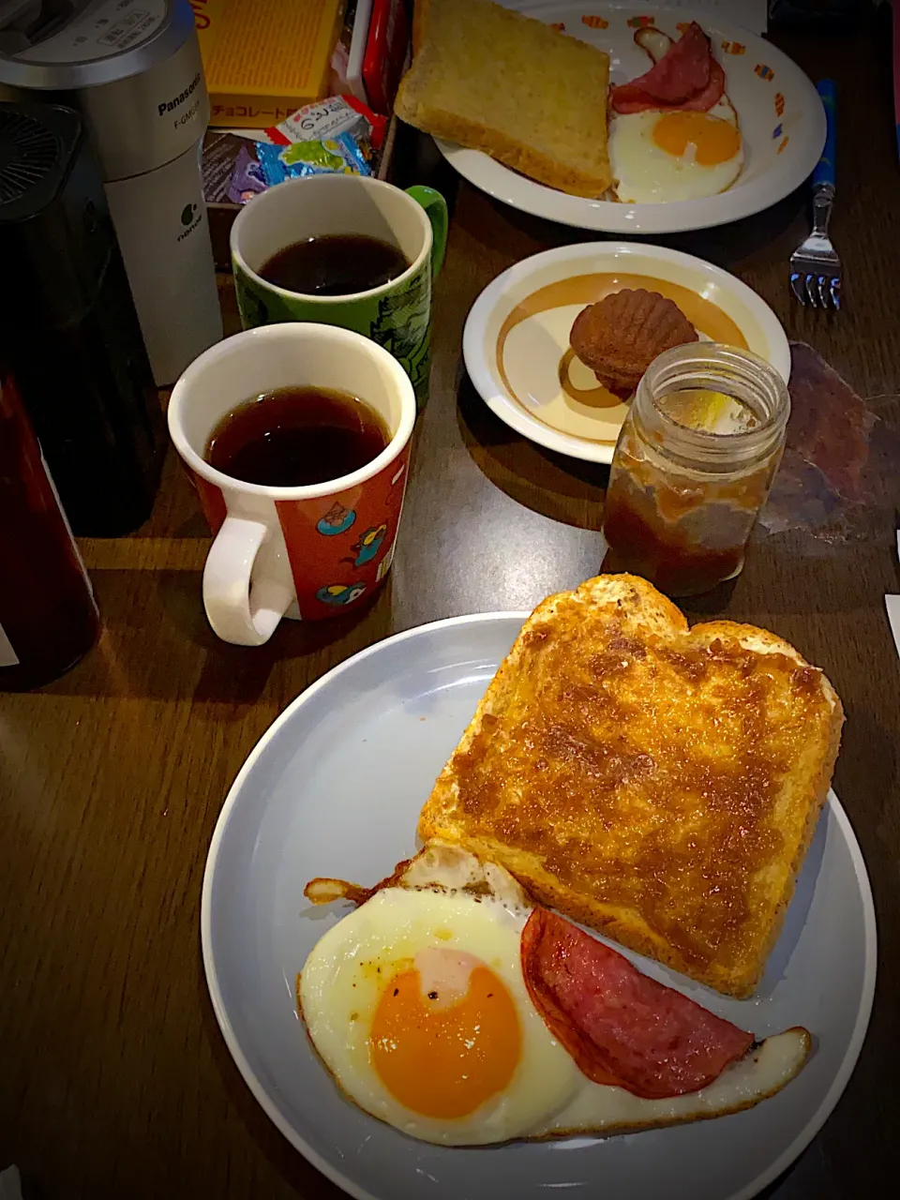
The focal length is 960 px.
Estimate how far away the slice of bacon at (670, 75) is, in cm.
60.9
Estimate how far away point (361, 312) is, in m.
0.410
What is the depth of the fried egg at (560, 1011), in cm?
29.1
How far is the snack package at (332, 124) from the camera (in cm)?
50.4
